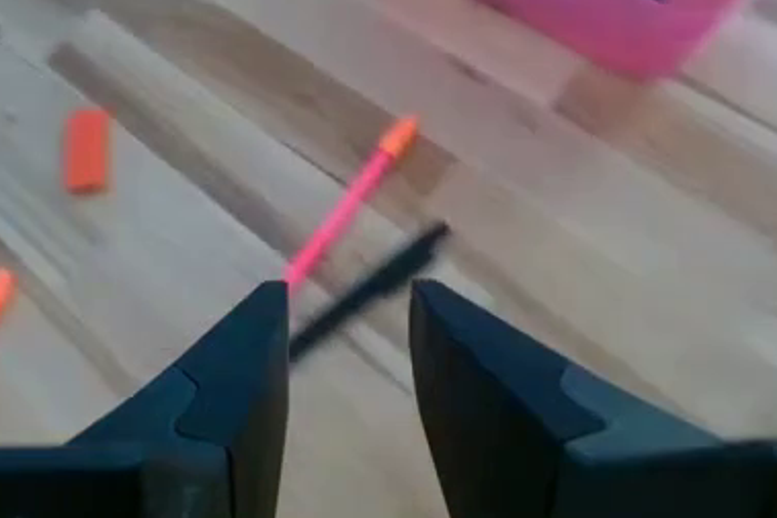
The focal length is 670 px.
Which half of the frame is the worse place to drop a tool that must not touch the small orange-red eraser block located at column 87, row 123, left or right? left
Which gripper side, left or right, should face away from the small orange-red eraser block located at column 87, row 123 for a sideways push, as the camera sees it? right
